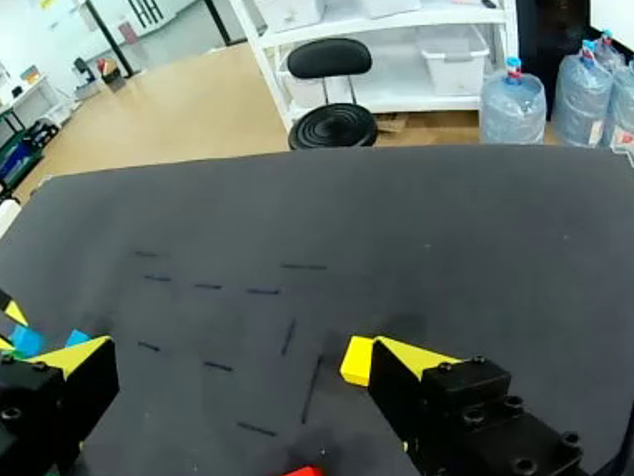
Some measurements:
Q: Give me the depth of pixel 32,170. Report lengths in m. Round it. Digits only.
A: 3.0
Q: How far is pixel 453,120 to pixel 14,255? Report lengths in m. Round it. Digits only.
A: 1.7
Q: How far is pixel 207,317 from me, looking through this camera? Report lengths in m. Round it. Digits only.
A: 0.3
